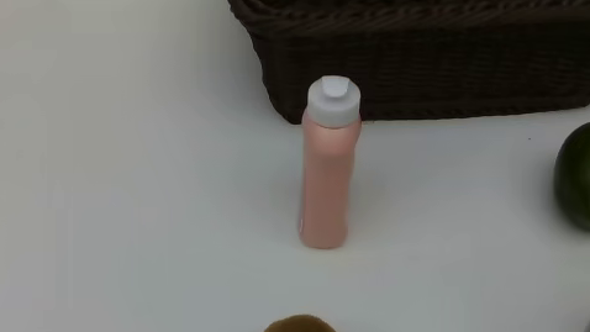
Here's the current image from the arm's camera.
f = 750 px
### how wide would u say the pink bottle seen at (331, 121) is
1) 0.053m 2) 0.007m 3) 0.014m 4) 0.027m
4

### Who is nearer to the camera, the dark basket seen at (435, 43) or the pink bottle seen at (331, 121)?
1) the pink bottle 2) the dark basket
1

